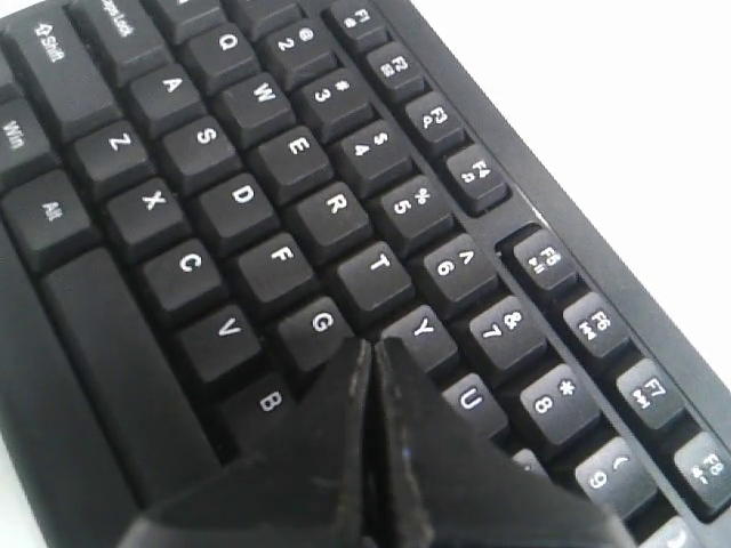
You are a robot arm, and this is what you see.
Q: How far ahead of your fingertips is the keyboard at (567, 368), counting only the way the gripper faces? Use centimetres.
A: 1.0 centimetres
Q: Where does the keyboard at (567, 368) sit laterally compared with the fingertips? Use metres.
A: Right by 0.045 metres
